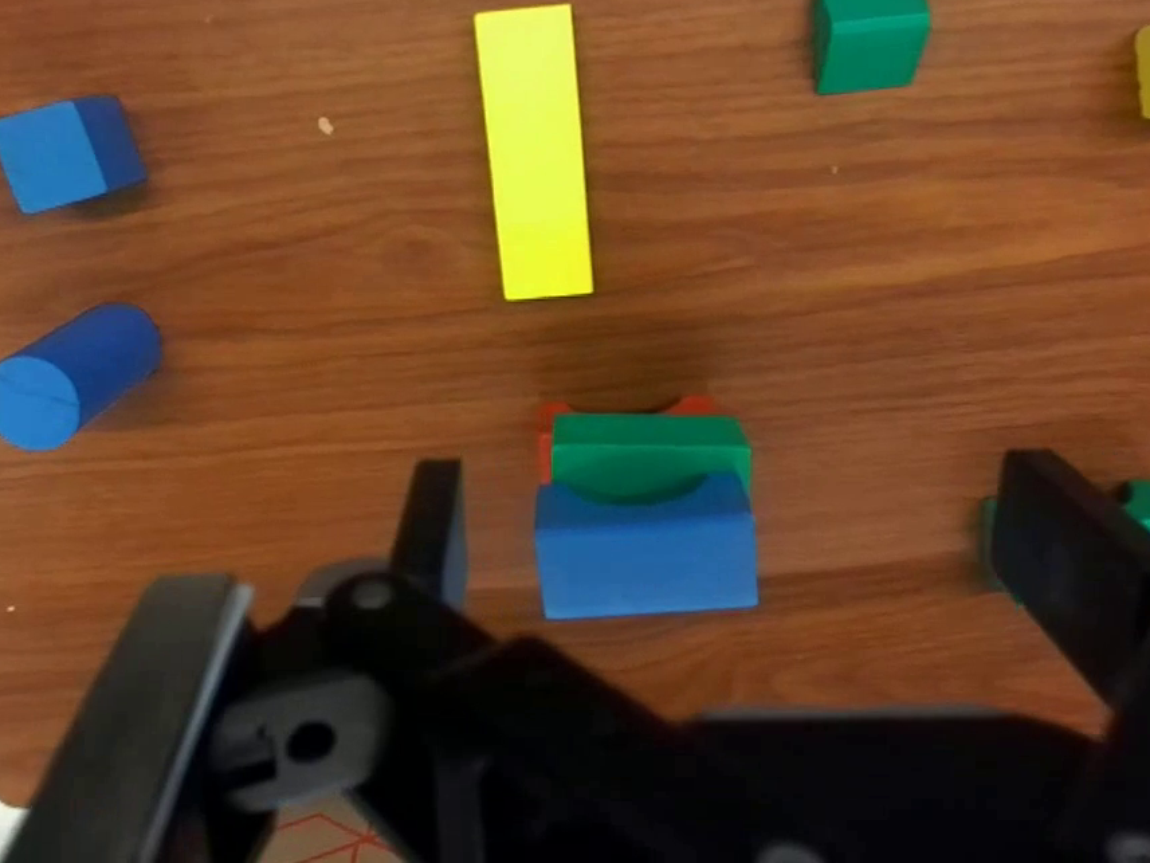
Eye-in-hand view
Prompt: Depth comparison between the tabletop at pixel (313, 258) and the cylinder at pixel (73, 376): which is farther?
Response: tabletop

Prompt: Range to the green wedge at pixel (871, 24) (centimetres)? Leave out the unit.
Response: 29.1

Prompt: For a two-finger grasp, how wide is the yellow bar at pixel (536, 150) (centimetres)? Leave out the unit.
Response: 3.0

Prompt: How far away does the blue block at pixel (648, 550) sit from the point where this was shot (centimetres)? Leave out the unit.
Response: 26.9

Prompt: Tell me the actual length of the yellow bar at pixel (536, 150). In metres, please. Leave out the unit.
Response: 0.090

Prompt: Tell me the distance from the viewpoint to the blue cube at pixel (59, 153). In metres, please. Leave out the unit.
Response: 0.299

